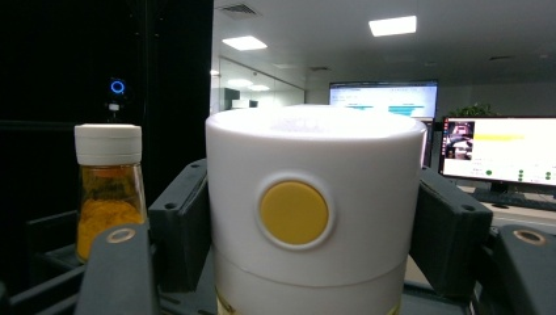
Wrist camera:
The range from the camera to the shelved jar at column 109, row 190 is 25.6 centimeters.
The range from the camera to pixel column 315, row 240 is 6.3 centimeters.
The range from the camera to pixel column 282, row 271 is 6.7 centimeters.
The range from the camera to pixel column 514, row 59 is 378.8 centimeters.
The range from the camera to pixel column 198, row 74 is 136.3 centimeters.
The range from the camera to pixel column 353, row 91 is 376.7 centimeters.
